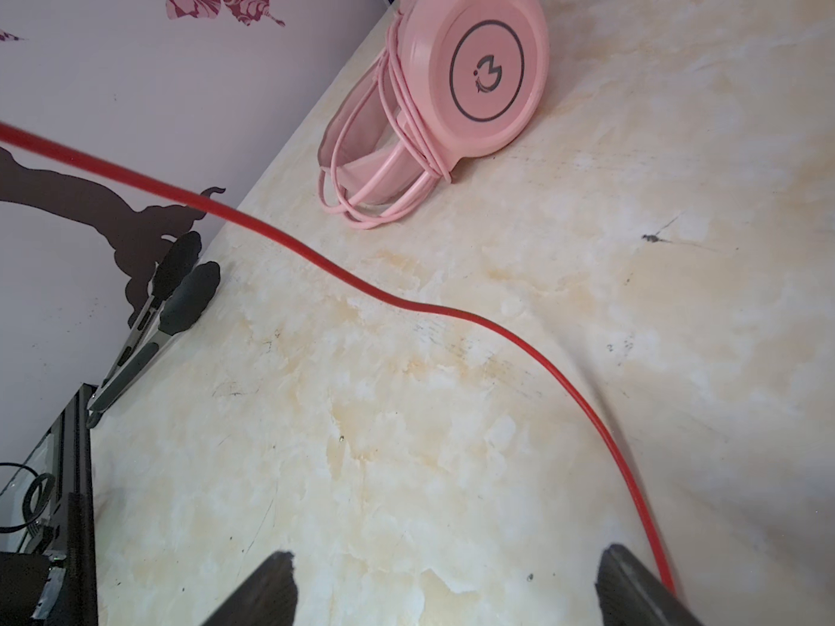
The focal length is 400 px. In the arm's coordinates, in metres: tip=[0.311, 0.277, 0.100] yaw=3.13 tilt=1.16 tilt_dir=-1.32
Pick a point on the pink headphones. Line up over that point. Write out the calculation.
Pink headphones: pixel (444, 100)
Going straight down, the gripper lands at: (555, 598)
Offset right in the image ≈ -0.006 m
Offset up in the image ≈ 0.247 m
Image right, in the arm's axes = (cos(yaw), sin(yaw)) = (cos(3.13), sin(3.13)) = (-1.000, 0.012)
Image up, in the arm's axes = (-sin(yaw), cos(yaw)) = (-0.012, -1.000)
Move = offset right · image right + offset up · image up = -0.006 · (-1.000, 0.012) + 0.247 · (-0.012, -1.000) = (0.003, -0.247) m
Goal = tip + move = (0.311, 0.277) + (0.003, -0.247) = (0.314, 0.030) m
Distance to move = √(0.003² + (-0.247)²) = 0.247 m
Already lined up (within 0.02 m)? 0.247 ≥ 0.02, so no
